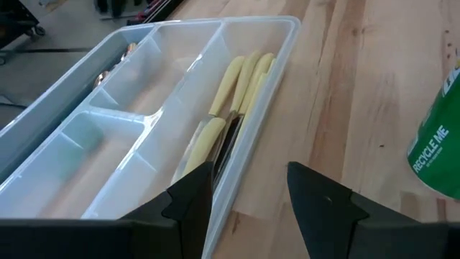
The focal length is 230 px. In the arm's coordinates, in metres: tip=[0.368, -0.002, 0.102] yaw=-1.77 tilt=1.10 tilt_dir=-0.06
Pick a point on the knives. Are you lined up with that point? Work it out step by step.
Knives: at (244, 72)
Where the gripper would land if lowered vertically: (279, 242)
Error right in the image ≈ -0.015 m
Error up in the image ≈ 0.208 m
Image right, in the arm's axes = (cos(yaw), sin(yaw)) = (cos(-1.77), sin(-1.77)) = (-0.198, -0.980)
Image up, in the arm's axes = (-sin(yaw), cos(yaw)) = (0.980, -0.198)
Move = error right * image right + error up * image up = -0.015 * (-0.198, -0.980) + 0.208 * (0.980, -0.198) = (0.207, -0.026) m
Goal = tip + move = (0.368, -0.002) + (0.207, -0.026) = (0.575, -0.028) m
Length of the move = sqrt(0.207^2 + (-0.026)^2) = 0.209 m
Lined up (within 0.02 m)? 0.209 >= 0.02, so no
